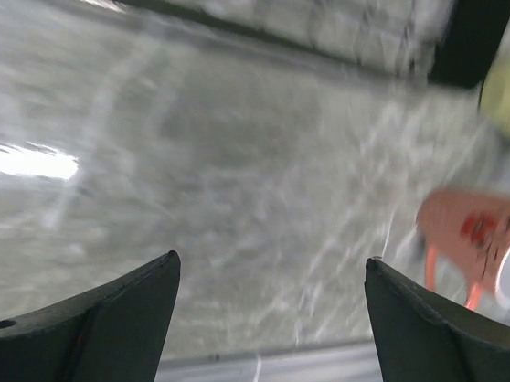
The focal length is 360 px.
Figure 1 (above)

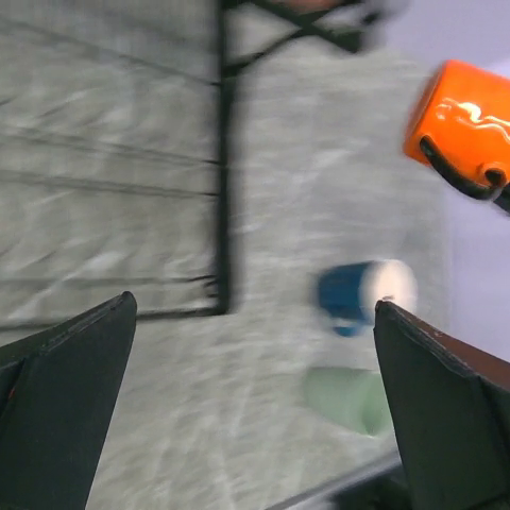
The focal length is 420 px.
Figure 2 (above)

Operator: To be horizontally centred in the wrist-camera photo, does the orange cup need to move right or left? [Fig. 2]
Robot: Left.
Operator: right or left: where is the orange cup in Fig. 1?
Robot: Right.
